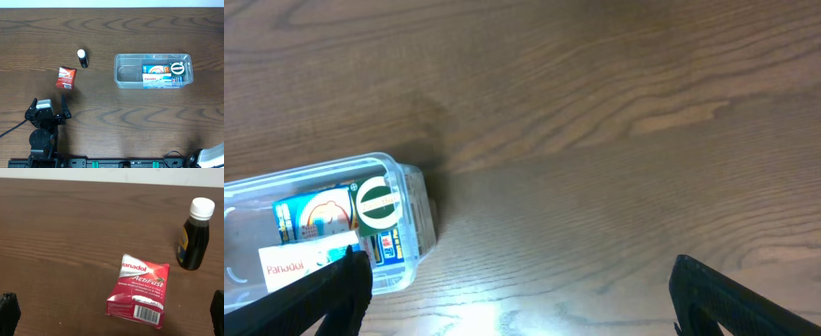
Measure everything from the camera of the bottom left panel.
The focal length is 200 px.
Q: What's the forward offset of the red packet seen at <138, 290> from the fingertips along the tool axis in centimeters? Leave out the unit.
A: 12.1
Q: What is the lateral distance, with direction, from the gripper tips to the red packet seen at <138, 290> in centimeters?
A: 3.5 right
